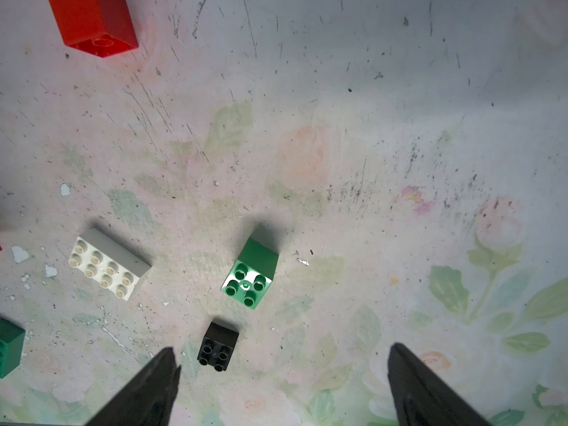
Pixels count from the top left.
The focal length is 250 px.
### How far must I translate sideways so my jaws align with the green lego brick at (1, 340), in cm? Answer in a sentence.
The lateral move that lines the hand up with the green lego brick at (1, 340) is 31.5 centimetres left.

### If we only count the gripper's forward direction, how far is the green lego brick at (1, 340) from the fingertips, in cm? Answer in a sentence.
Only counting the approach direction, the green lego brick at (1, 340) is forward of the fingertip plane by 12.4 centimetres.

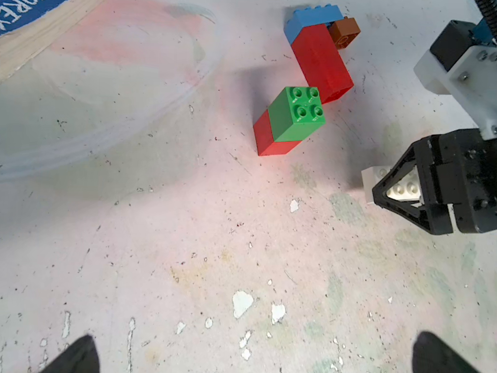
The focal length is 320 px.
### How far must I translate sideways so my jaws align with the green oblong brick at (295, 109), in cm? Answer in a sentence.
The lateral move that lines the hand up with the green oblong brick at (295, 109) is 3.3 centimetres right.

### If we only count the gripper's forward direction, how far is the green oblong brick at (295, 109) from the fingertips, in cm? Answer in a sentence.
Only counting the approach direction, the green oblong brick at (295, 109) is forward of the fingertip plane by 18.8 centimetres.

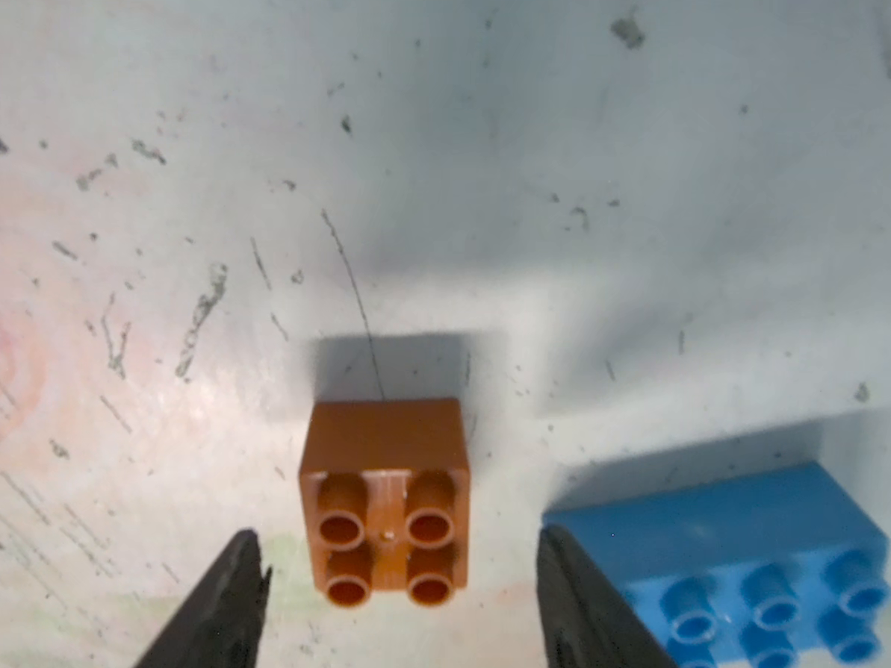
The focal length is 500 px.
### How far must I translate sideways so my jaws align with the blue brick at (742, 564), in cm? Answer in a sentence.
The lateral move that lines the hand up with the blue brick at (742, 564) is 7.3 centimetres right.

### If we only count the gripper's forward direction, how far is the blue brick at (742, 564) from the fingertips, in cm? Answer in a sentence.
Only counting the approach direction, the blue brick at (742, 564) is forward of the fingertip plane by 0.5 centimetres.

